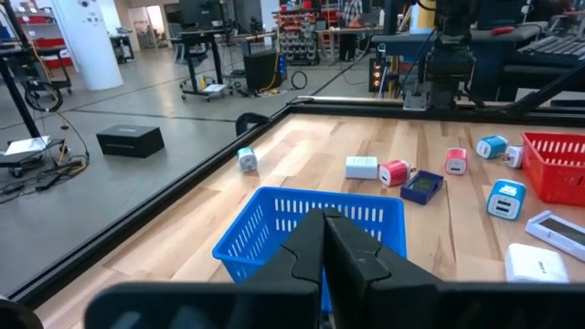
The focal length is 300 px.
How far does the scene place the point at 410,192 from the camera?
0.39 meters

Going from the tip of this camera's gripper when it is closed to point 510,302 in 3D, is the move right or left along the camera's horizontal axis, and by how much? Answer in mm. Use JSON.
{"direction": "right", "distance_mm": 16}

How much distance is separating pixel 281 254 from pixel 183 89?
4.87 meters

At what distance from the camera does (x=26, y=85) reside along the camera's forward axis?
301.5cm

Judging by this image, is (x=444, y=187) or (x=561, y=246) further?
(x=444, y=187)

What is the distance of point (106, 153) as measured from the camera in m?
2.82

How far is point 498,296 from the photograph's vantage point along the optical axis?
0.115ft

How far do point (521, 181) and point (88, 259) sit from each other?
1.835 ft

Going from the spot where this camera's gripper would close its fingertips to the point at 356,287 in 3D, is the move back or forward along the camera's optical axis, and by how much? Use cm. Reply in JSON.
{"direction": "back", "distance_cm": 4.4}

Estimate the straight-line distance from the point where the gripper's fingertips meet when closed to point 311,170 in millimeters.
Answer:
383

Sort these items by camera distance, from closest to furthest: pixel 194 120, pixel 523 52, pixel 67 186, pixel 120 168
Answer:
1. pixel 523 52
2. pixel 67 186
3. pixel 120 168
4. pixel 194 120

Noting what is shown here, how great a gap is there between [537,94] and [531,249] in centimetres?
48.9

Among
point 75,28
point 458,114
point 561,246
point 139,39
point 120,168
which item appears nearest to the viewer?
point 561,246

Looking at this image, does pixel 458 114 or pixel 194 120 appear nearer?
pixel 458 114

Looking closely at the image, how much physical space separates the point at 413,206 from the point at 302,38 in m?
4.63

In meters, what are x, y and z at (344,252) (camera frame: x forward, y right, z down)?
(0.073, 0.012, 0.021)

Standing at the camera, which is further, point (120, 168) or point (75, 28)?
point (75, 28)

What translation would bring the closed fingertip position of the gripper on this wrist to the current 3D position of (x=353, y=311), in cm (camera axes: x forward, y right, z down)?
(-4.1, 0.3, 1.4)

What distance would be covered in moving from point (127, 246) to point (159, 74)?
220.99 inches

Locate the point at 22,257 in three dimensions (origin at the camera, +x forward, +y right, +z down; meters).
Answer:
(1.584, -1.475, 0.487)

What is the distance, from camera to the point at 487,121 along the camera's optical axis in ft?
2.05

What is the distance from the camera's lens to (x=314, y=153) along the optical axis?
0.55 metres

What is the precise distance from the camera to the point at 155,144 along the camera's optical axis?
278.0cm

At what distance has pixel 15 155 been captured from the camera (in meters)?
2.65

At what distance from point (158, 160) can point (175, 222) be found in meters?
2.43

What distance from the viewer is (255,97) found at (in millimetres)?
4098

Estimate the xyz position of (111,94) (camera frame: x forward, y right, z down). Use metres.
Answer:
(4.720, -2.947, -1.169)
